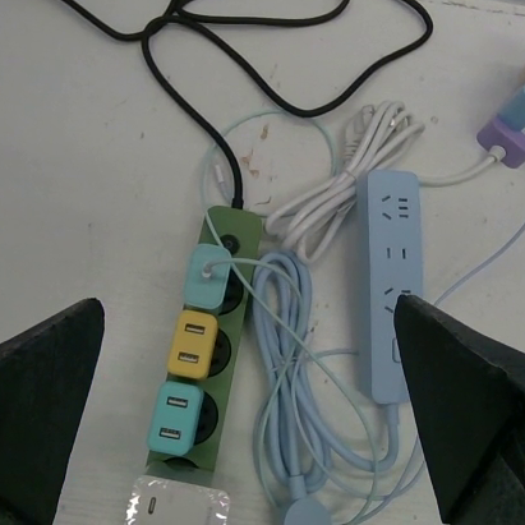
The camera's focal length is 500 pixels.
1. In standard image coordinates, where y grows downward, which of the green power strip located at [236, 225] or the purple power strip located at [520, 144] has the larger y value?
the green power strip
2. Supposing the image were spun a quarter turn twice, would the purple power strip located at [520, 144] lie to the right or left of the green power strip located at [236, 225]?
left
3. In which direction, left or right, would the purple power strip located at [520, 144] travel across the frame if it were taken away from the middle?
right
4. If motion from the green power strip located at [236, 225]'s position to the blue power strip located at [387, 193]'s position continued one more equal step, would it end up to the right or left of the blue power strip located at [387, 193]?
right
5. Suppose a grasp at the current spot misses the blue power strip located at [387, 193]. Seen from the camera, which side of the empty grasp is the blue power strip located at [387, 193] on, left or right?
right
